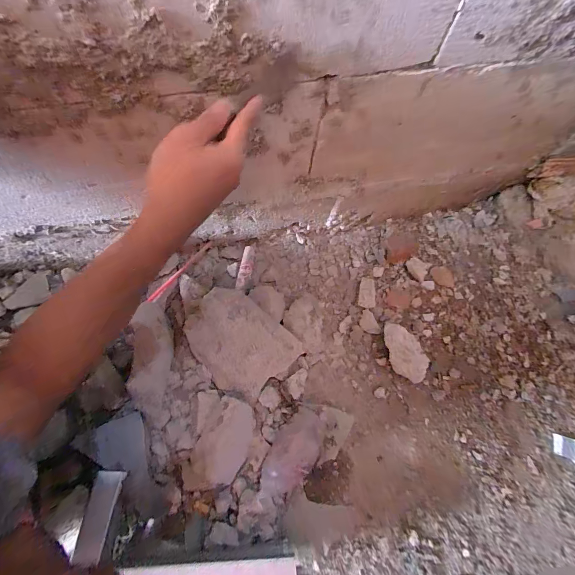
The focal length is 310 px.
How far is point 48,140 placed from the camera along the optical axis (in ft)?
1.146

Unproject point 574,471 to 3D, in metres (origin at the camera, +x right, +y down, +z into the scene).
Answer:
(0.530, 0.340, 0.585)

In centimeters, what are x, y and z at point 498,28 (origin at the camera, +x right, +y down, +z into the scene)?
(23.0, -28.3, 35.1)

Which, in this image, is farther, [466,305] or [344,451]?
[466,305]

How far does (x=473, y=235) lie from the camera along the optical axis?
724 mm

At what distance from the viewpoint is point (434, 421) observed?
23.74 inches

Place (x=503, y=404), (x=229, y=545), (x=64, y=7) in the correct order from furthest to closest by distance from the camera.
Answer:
(x=503, y=404), (x=229, y=545), (x=64, y=7)

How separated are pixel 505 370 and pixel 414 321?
0.198 m

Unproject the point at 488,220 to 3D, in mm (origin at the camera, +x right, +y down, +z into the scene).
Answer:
(458, -152, 726)

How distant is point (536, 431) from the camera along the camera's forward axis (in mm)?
607

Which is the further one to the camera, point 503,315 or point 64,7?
point 503,315

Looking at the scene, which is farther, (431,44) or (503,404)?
(503,404)

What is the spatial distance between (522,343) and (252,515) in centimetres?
61.0

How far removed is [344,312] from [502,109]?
413mm

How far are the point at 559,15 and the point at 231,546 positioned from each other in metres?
0.780

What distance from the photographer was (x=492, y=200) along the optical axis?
2.395 ft

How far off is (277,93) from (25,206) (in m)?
0.378

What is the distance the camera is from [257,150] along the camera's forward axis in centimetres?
43.0

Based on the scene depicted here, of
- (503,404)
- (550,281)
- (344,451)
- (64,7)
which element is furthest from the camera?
(550,281)

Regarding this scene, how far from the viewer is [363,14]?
1.010 ft

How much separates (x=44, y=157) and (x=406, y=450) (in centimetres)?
71.7

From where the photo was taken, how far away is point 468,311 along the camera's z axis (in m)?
0.674

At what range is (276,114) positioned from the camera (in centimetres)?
38.5
